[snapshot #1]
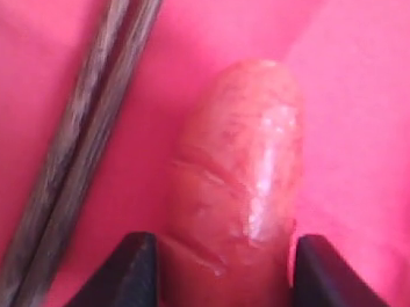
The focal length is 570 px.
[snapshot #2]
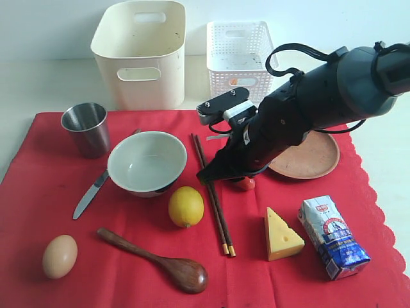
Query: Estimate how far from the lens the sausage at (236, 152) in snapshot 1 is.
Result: 4.1 in.
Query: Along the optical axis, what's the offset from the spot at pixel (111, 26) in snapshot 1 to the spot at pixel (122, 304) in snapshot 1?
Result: -1.8 in.
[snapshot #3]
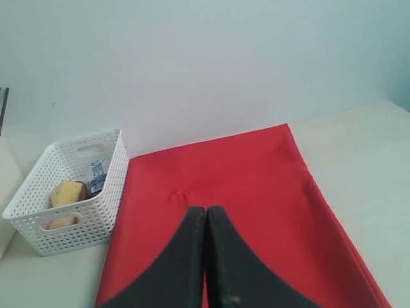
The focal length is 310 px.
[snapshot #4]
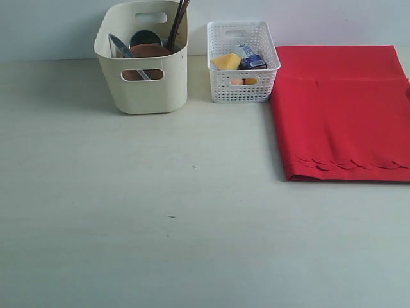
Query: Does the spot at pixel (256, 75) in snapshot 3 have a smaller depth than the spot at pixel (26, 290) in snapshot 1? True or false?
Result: False.
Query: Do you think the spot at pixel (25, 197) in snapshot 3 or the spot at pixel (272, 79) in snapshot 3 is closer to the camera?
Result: The spot at pixel (25, 197) in snapshot 3.
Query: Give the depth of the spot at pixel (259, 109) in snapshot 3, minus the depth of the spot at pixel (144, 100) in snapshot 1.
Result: 19.1 in.
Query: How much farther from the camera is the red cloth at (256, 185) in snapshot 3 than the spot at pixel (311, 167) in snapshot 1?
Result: 14.0 in.
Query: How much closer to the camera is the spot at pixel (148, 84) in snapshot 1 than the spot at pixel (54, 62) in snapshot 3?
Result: 15.4 in.
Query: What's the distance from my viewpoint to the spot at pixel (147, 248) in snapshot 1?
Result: 4.2 in.
